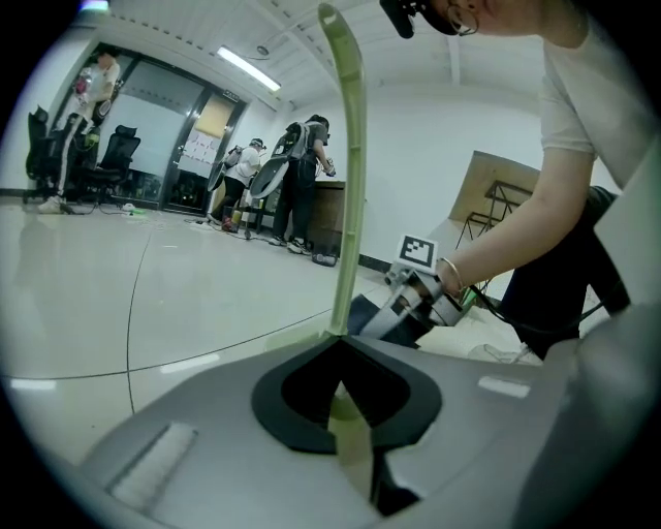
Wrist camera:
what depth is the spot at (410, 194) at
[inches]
57.5in
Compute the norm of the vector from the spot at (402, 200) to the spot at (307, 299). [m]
1.507m
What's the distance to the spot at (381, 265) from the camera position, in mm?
1608mm
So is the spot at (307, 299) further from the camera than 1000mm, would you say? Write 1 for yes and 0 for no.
0
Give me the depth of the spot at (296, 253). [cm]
131.5cm
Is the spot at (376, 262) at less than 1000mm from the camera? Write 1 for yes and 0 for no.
0
